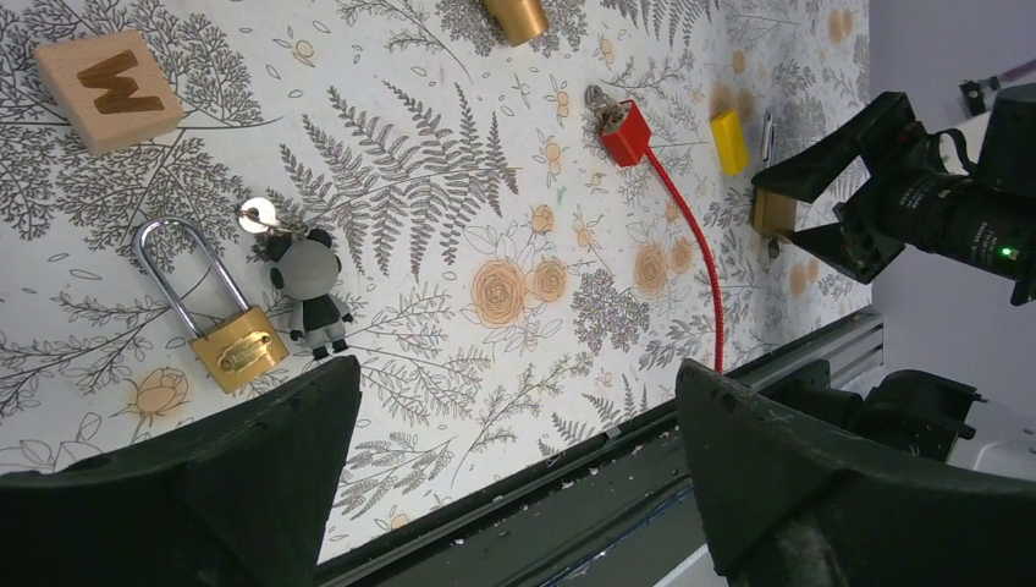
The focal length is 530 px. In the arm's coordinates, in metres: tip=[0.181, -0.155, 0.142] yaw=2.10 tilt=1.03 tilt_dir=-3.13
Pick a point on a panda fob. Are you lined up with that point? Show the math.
Panda fob: pixel (309, 289)
Where the gripper would land if lowered straight down: (347, 331)
Gap right in the image ≈ -0.018 m
Gap up in the image ≈ 0.020 m
Image right, in the arm's axes = (cos(yaw), sin(yaw)) = (cos(2.10), sin(2.10)) = (-0.505, 0.863)
Image up, in the arm's axes = (-sin(yaw), cos(yaw)) = (-0.863, -0.505)
Move = gap right * image right + gap up * image up = -0.018 * (-0.505, 0.863) + 0.020 * (-0.863, -0.505) = (-0.008, -0.026) m
Goal = tip + move = (0.181, -0.155) + (-0.008, -0.026) = (0.173, -0.181) m
Distance to move = sqrt((-0.008)^2 + (-0.026)^2) = 0.027 m
Lined up (within 0.02 m)? 0.027 >= 0.02, so no
